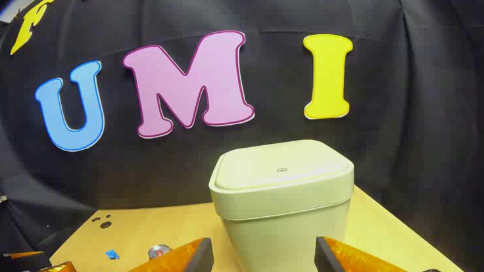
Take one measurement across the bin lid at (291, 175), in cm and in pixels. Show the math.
True size: about 18.7 cm
Opposite edges: (210, 188), (353, 167)
Size in the image = sqrt((353 - 210)^2 + (188 - 167)^2) = 145 px
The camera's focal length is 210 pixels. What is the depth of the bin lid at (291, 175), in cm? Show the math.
Distance = focal length * true size / size in the image = 210 * 18.7 / 145 = 27.1 cm
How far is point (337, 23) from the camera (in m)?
0.49
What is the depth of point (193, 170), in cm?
64.0
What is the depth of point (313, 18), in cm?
48.0
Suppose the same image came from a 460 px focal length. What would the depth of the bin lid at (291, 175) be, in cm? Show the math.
Distance = focal length * true size / size in the image = 460 * 18.7 / 145 = 59.3 cm
